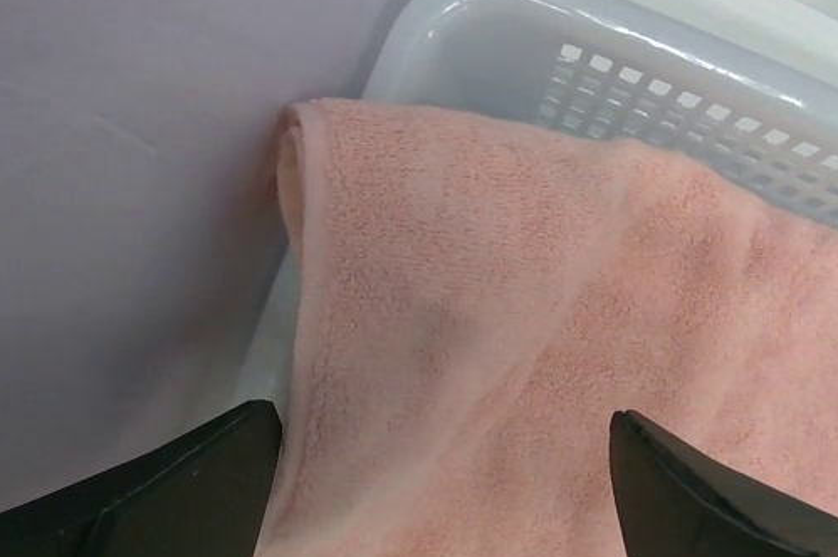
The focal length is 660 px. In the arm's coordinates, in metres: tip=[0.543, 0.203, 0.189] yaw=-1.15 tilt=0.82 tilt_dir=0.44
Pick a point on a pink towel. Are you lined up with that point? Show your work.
Pink towel: at (513, 281)
Spot straight below the gripper: (447, 406)
Gap right in the image ≈ 0.017 m
Gap up in the image ≈ 0.033 m
Image right, in the arm's axes = (cos(yaw), sin(yaw)) = (cos(-1.15), sin(-1.15)) = (0.408, -0.913)
Image up, in the arm's axes = (-sin(yaw), cos(yaw)) = (0.913, 0.408)
Move = gap right × image right + gap up × image up = 0.017 × (0.408, -0.913) + 0.033 × (0.913, 0.408) = (0.037, -0.002) m
Target = tip + move = (0.543, 0.203) + (0.037, -0.002) = (0.580, 0.201) m
Length of the move = √(0.037² + (-0.002)²) = 0.037 m
Lined up (within 0.02 m)? 0.037 ≥ 0.02, so no
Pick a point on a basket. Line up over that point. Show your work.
Basket: at (506, 41)
Spot straight below the gripper: (447, 406)
Gap right in the image ≈ 0.015 m
Gap up in the image ≈ 0.109 m
Image right, in the arm's axes = (cos(yaw), sin(yaw)) = (cos(-1.15), sin(-1.15)) = (0.408, -0.913)
Image up, in the arm's axes = (-sin(yaw), cos(yaw)) = (0.913, 0.408)
Move = gap right × image right + gap up × image up = 0.015 × (0.408, -0.913) + 0.109 × (0.913, 0.408) = (0.106, 0.031) m
Target = tip + move = (0.543, 0.203) + (0.106, 0.031) = (0.649, 0.234) m
Length of the move = √(0.106² + 0.031²) = 0.110 m
Lined up to begin with (within 0.02 m)? 0.110 ≥ 0.02, so no
